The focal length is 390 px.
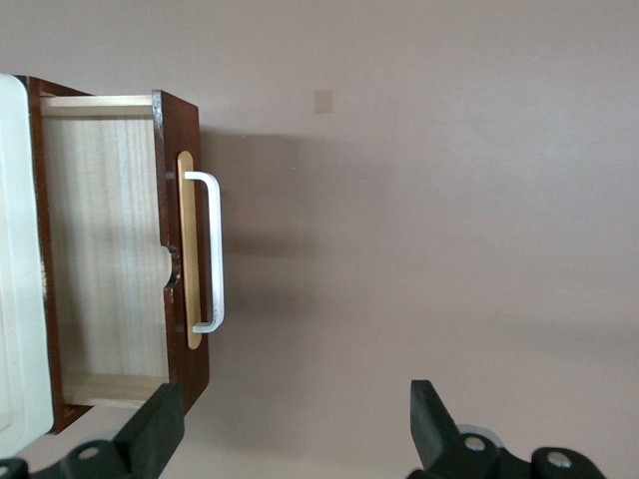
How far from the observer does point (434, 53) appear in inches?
18.25

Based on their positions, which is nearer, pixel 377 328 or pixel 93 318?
pixel 93 318

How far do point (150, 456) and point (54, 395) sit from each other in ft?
1.181

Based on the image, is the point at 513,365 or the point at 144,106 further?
the point at 513,365

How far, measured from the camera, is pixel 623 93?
44.3 centimetres

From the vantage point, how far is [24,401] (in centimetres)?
36.0

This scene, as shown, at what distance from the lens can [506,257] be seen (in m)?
0.497

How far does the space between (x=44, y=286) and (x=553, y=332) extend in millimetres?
592

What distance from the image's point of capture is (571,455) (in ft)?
0.308

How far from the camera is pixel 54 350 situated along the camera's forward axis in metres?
0.388

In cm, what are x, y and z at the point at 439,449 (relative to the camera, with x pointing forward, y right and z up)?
(11.1, 3.4, -5.9)

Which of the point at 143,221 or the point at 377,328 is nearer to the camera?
the point at 143,221

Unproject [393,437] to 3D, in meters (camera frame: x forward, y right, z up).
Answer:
(0.568, 0.105, -0.284)

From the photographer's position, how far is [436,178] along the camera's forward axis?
49.1 centimetres

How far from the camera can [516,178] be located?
0.477m

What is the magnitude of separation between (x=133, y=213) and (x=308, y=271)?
0.761 ft

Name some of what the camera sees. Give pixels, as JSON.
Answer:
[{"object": "white bar handle", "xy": [215, 249]}]

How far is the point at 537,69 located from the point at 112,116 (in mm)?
479
